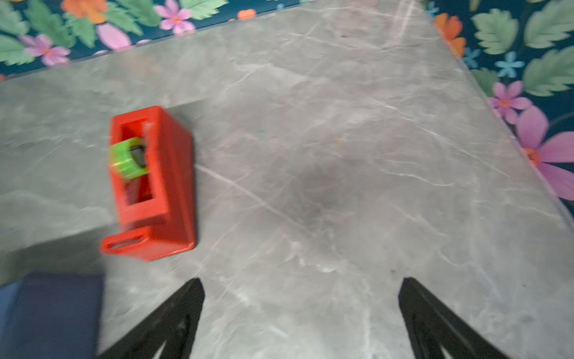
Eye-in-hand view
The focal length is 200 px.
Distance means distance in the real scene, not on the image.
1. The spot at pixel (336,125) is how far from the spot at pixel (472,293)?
233 millimeters
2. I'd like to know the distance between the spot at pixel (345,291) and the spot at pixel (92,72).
529 millimeters
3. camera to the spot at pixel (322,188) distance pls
254 millimeters
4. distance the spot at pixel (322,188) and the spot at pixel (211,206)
144 millimeters
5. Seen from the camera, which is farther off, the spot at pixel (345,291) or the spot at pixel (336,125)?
The spot at pixel (336,125)
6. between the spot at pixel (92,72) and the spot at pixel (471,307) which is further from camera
The spot at pixel (92,72)
